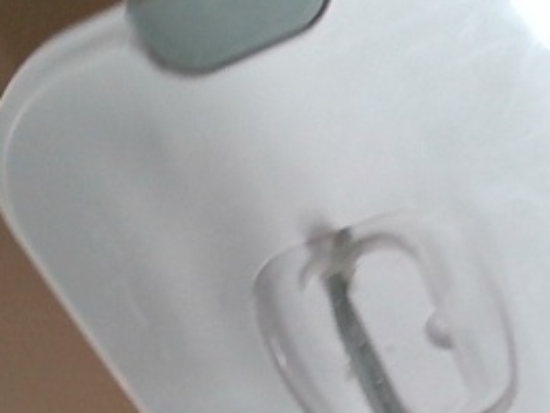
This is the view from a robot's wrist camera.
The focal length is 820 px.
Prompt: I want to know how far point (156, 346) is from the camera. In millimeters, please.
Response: 343mm from the camera.

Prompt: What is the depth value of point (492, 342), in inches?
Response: I'd say 13.3in.

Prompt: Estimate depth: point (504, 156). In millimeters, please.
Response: Its depth is about 295mm.

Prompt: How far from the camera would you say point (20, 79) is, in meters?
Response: Roughly 0.293m.

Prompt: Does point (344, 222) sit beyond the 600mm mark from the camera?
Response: no

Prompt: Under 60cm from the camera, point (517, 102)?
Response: yes

